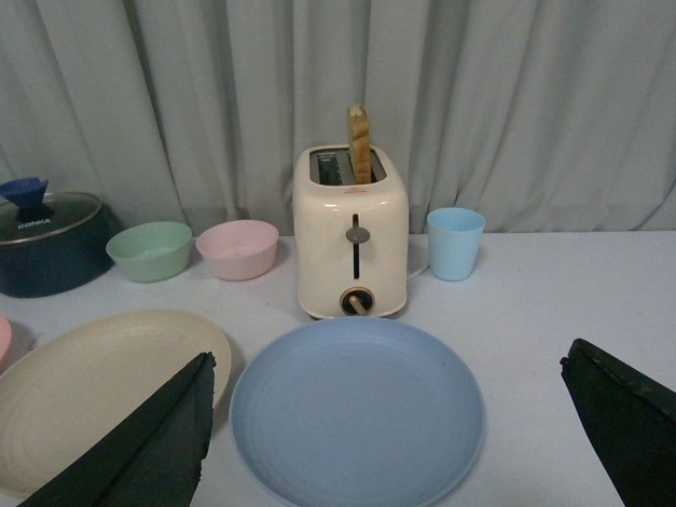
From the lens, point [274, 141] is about 60.5cm away.
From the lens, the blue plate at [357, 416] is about 39.1cm away.
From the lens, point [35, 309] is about 55.7cm away.
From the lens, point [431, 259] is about 59.6cm away.
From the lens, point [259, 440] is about 36.3cm away.
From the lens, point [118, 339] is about 48.4cm away.
